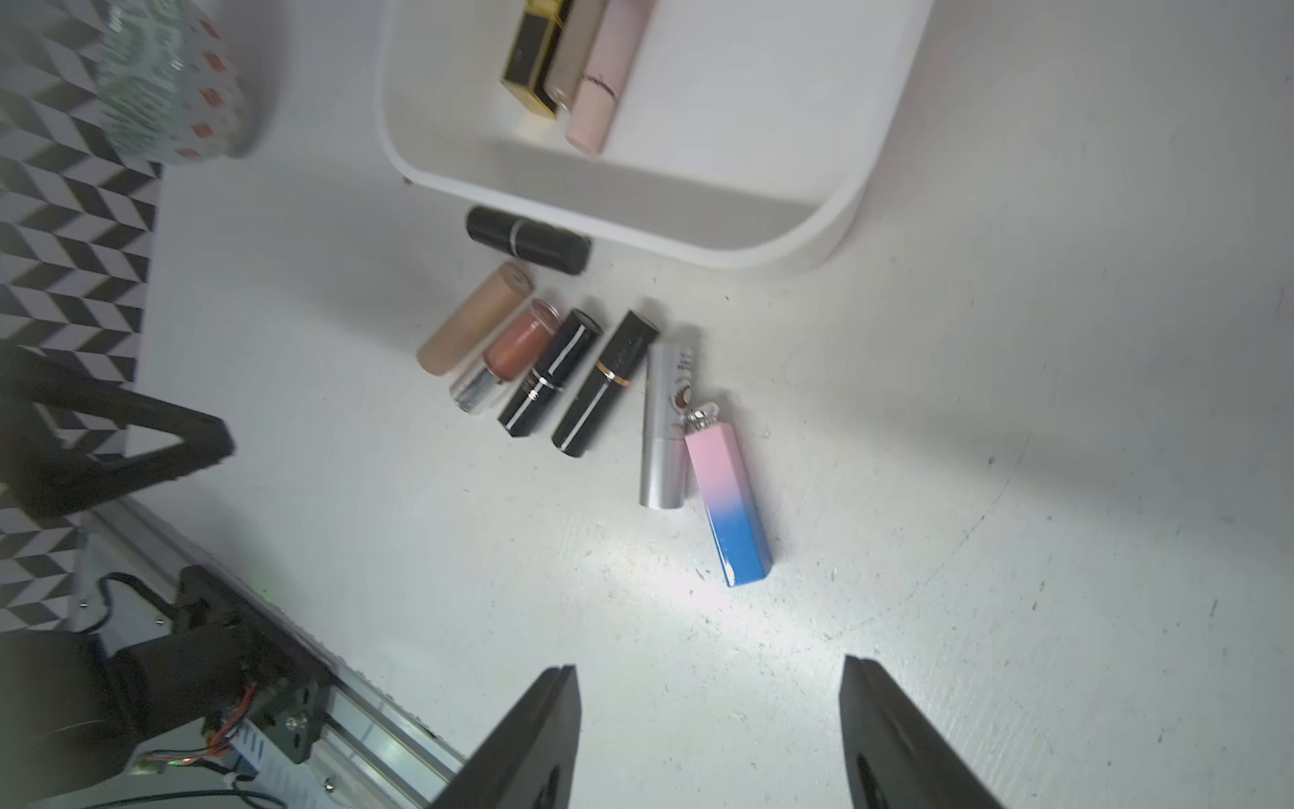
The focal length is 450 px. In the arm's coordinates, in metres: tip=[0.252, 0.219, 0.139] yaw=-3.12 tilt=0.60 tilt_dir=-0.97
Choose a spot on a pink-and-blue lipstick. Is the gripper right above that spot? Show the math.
Pink-and-blue lipstick: at (728, 512)
Where the gripper would land: (777, 543)
Offset right in the picture ≈ -0.019 m
Offset up in the picture ≈ 0.015 m
Picture right, in the arm's axes = (cos(yaw), sin(yaw)) = (cos(-3.12), sin(-3.12)) = (-1.000, -0.022)
Picture up, in the arm's axes = (-sin(yaw), cos(yaw)) = (0.022, -1.000)
Move = offset right · picture right + offset up · picture up = -0.019 · (-1.000, -0.022) + 0.015 · (0.022, -1.000) = (0.019, -0.015) m
Target = tip + move = (0.252, 0.219) + (0.019, -0.015) = (0.271, 0.204) m
Distance to move = √(0.019² + (-0.015)²) = 0.024 m
Lined up (within 0.02 m)? 0.024 ≥ 0.02, so no
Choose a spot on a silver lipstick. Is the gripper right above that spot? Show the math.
Silver lipstick: at (662, 435)
Where the gripper would land: (777, 543)
Offset right in the picture ≈ -0.052 m
Offset up in the picture ≈ 0.048 m
Picture right, in the arm's axes = (cos(yaw), sin(yaw)) = (cos(-3.12), sin(-3.12)) = (-1.000, -0.022)
Picture up, in the arm's axes = (-sin(yaw), cos(yaw)) = (0.022, -1.000)
Move = offset right · picture right + offset up · picture up = -0.052 · (-1.000, -0.022) + 0.048 · (0.022, -1.000) = (0.053, -0.047) m
Target = tip + move = (0.252, 0.219) + (0.053, -0.047) = (0.305, 0.172) m
Distance to move = √(0.053² + (-0.047)²) = 0.071 m
Lined up (within 0.02 m)? 0.071 ≥ 0.02, so no
